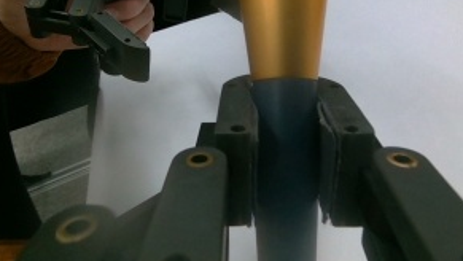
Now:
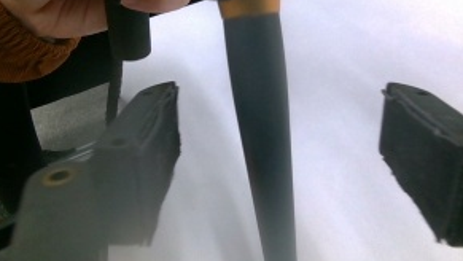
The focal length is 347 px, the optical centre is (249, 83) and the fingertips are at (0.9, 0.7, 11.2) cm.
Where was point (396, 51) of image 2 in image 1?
[355, 70]
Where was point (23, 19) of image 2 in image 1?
[16, 34]
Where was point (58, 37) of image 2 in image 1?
[43, 50]
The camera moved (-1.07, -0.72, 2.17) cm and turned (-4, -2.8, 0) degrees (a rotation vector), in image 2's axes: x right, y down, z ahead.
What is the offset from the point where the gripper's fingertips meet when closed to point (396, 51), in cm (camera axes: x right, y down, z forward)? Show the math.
In image 1: (355, 70)
Lens distortion: small
With the camera's turn undone = (355, 70) rotated by (4, 2.8, 0) degrees = (374, 45)
Shift in x = 374 − 396 = -22 px
Pixels from centre = 374 − 249 = 125 px
Depth = (focal length × move right − pixels from centre × move ahead) / shift = (347 × (-1.07) − 125 × 2.17) / (-22) = (-371.29 − 271.25) / (-22) = -642.54 / (-22) = 29.2 cm
Right of the camera = (x − centre x) × depth / focal length = (396 − 249) × 29.2 / 347 = 12.4 cm
Down from the camera = (y − centre y) × depth / focal length = (51 − 83) × 29.2 / 347 = -2.7 cm
From the fingertips = (right, down, depth) − fingertips = (12.4, -2.7, 29.2) − (0.9, 0.7, 11.2) = (11.5, -3.4, 18.0) cm
Between the fingers? no
